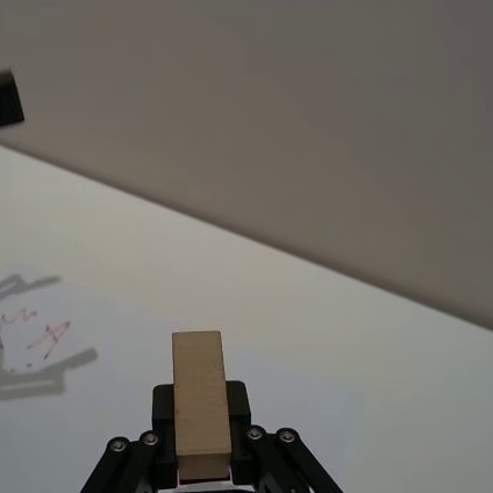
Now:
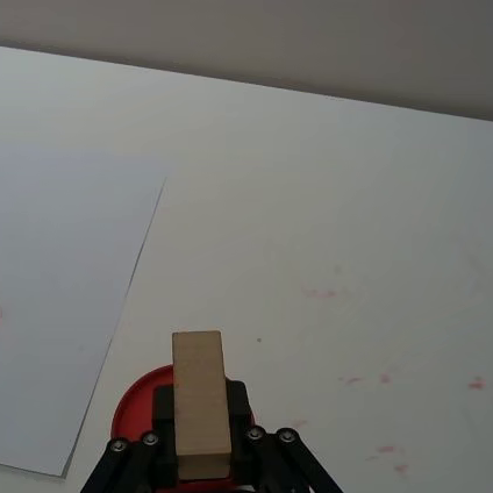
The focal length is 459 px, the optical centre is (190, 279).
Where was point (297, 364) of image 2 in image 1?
out of view
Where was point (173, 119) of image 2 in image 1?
[364, 336]
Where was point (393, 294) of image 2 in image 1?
out of view
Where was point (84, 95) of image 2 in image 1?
[271, 288]
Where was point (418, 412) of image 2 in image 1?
out of view
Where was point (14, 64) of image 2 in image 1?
[203, 237]
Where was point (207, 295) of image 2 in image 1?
out of view
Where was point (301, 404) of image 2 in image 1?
out of view
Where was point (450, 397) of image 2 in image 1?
out of view
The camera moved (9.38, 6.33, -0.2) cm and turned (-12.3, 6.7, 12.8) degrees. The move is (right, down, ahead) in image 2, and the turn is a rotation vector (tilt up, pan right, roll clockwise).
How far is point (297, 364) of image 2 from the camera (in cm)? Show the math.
Match in image 1: out of view, so can't triangulate
Estimated depth ~ 22.5 cm
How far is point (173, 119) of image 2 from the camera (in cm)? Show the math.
Match in image 1: (364, 336)
Lens distortion: small
With the camera's turn undone = (364, 336) rotated by (12.3, -6.7, -12.8) degrees = (303, 205)
Shift in x = 303 - 173 = 130 px
Pixels from centre = 303 - 190 = 113 px
Depth = (focal length * move right - pixels from centre * move ahead) / shift = (459 * 9.38 - 113 * (-0.2)) / 130 = (4305.42 - (-22.6)) / 130 = 4328.02 / 130 = 33.3 cm
